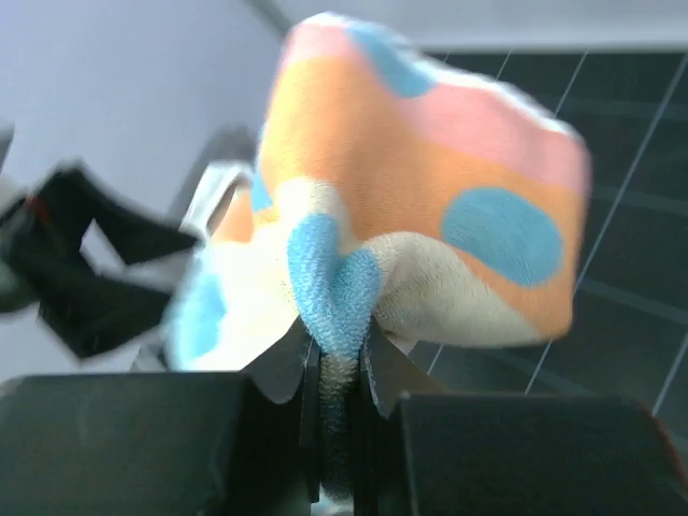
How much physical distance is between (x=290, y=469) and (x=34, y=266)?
0.264 metres

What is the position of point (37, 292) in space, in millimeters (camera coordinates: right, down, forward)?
(-195, 22, 263)

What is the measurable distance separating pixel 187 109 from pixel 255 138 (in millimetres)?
160

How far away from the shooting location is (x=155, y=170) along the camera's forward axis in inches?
31.14

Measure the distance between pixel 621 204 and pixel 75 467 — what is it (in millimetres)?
518

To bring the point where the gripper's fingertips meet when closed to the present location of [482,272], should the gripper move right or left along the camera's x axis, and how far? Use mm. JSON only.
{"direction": "right", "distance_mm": 46}

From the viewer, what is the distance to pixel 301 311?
0.342ft

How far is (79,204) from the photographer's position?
330 mm

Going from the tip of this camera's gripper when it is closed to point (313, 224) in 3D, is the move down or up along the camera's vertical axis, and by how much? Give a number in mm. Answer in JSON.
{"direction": "up", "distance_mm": 27}

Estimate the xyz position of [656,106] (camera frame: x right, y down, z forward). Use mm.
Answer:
(334, -162, 448)

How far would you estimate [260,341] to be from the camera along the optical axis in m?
0.132

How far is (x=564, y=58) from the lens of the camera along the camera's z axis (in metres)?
0.526

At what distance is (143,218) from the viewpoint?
34.7 cm

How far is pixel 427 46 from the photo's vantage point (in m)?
0.671

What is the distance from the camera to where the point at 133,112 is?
0.732 metres

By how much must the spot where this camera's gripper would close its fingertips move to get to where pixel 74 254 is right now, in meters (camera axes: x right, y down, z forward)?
(-0.207, -0.021, 0.173)

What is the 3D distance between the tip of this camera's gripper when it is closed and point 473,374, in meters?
0.373

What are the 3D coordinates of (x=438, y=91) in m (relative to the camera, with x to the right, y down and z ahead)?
(0.034, -0.060, 0.153)

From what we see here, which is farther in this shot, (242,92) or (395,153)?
(242,92)

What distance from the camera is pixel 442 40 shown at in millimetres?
654

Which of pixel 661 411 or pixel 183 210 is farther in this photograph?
pixel 183 210

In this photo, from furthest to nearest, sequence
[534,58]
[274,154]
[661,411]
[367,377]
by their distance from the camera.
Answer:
[534,58], [661,411], [274,154], [367,377]

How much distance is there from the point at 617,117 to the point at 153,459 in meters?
0.568

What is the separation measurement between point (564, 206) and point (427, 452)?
13.6cm

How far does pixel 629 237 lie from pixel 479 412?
48.3 cm

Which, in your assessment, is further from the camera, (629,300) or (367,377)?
(629,300)

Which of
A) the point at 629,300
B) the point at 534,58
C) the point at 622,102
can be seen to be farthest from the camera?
the point at 534,58
